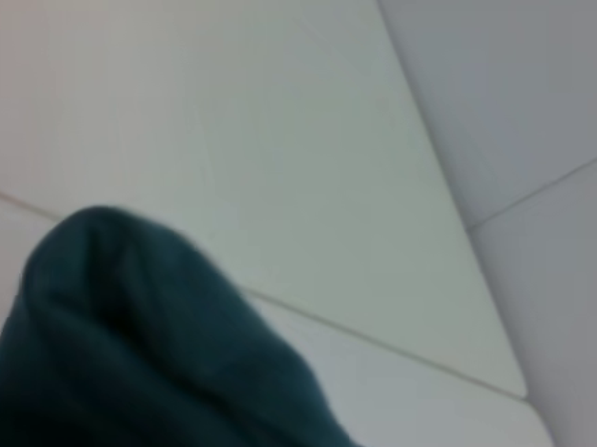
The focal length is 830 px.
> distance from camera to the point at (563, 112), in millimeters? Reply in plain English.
The depth of the point at (563, 112) is 827 millimeters.
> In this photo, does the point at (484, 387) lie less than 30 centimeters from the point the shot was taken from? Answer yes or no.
no
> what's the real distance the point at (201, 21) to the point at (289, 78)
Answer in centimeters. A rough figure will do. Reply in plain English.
As the crow flies, the point at (201, 21) to the point at (289, 78) is 10 centimeters.
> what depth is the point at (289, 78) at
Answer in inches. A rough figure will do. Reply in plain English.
Relative to the camera, the point at (289, 78) sits at a depth of 26 inches.
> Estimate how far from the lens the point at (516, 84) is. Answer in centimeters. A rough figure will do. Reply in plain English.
The point at (516, 84) has a depth from the camera of 87 centimeters.
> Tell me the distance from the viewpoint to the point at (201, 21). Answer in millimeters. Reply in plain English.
The camera sees the point at (201, 21) at a depth of 582 millimeters.
